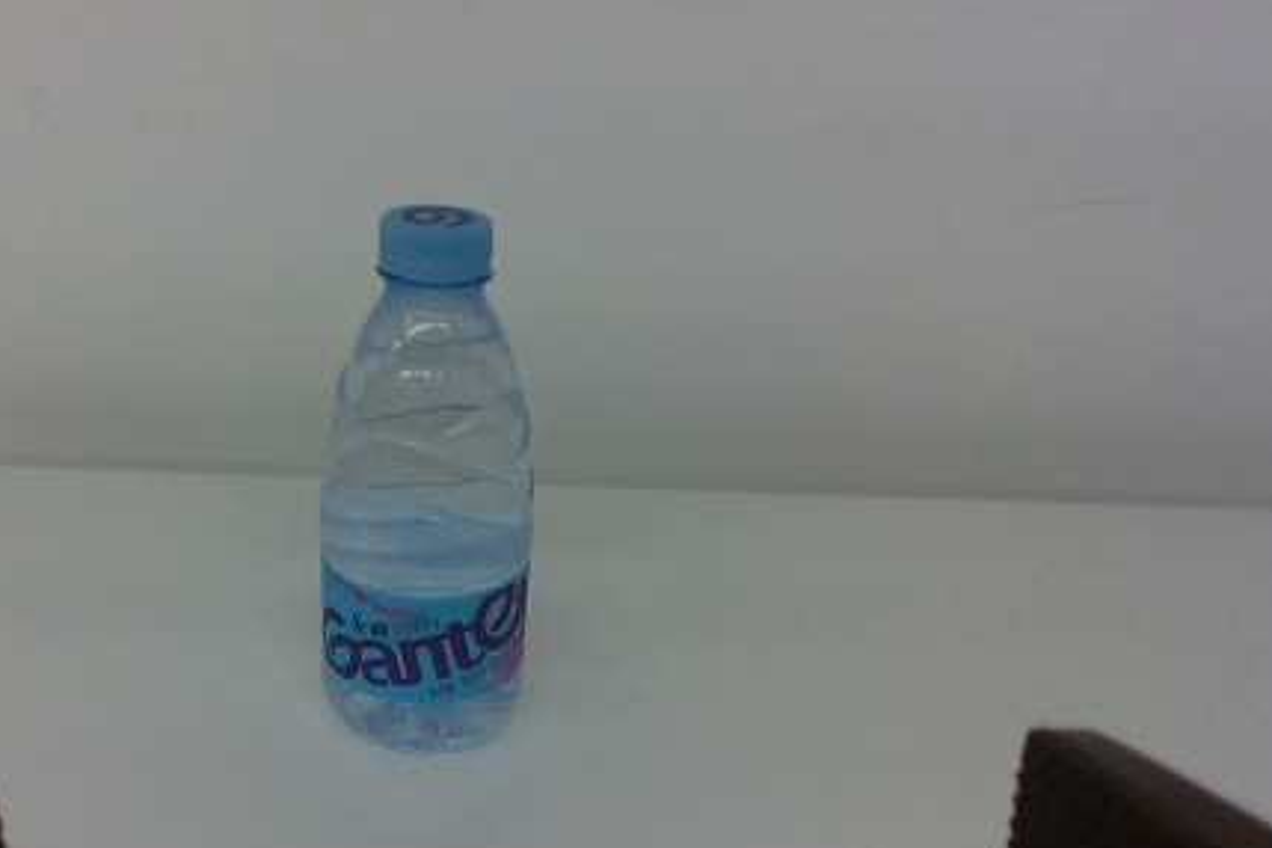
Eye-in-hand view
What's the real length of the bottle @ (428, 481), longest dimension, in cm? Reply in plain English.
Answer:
Estimated 16.8 cm.
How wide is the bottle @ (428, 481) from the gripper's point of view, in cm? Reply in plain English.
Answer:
roughly 6.2 cm
